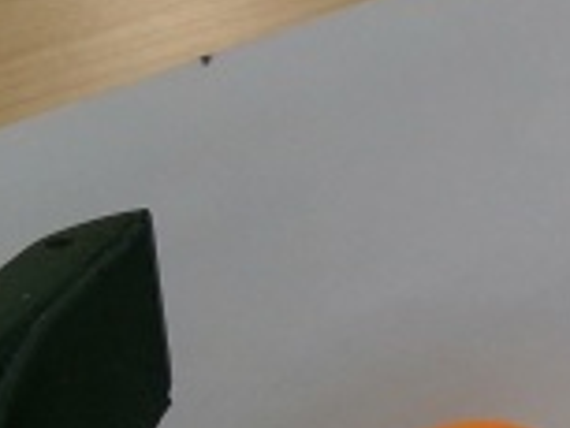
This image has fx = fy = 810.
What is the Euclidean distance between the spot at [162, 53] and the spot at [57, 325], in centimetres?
17.5 cm
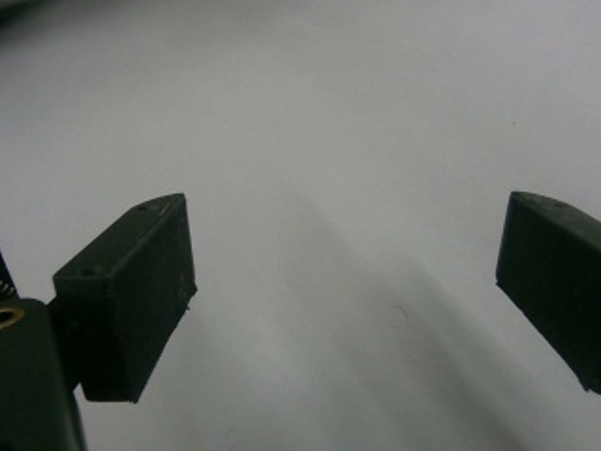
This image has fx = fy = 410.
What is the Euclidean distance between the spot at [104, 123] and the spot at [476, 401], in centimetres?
19.6 cm
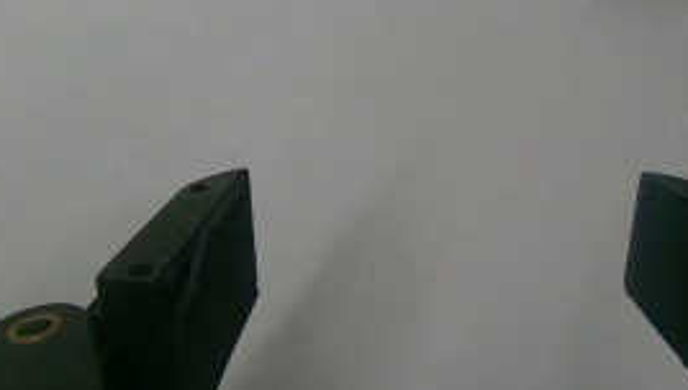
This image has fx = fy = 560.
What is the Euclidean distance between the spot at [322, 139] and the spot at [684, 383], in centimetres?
12.6 cm
